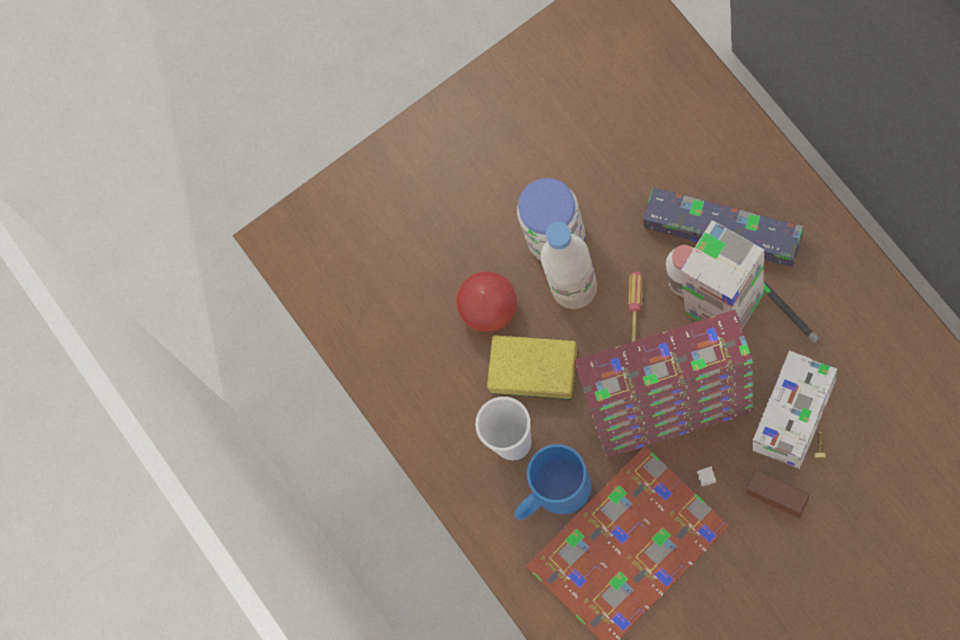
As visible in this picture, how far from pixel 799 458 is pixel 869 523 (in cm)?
12.8

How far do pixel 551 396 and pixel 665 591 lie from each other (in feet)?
0.944

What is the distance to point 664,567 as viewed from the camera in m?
2.577

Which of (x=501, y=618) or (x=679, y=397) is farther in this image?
(x=501, y=618)

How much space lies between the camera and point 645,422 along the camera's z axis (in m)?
2.504

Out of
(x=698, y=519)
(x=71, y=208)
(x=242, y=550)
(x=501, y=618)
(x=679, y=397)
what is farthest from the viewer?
(x=71, y=208)

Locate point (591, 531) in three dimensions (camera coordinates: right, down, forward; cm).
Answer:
(14.1, 26.7, 260.1)

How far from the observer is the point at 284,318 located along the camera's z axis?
3.432m

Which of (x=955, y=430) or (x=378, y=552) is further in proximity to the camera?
(x=378, y=552)

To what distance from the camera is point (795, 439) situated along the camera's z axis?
253.5 cm

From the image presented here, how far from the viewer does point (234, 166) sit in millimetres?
3515

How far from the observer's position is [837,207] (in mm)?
2680

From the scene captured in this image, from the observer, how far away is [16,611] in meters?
3.360

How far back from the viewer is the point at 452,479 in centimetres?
265.2

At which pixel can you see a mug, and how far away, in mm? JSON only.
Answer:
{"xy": [556, 482], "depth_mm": 2629}

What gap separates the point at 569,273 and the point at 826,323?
351mm

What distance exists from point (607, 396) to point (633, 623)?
14.31 inches

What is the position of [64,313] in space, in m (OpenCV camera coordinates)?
(-0.434, -0.007, 2.153)
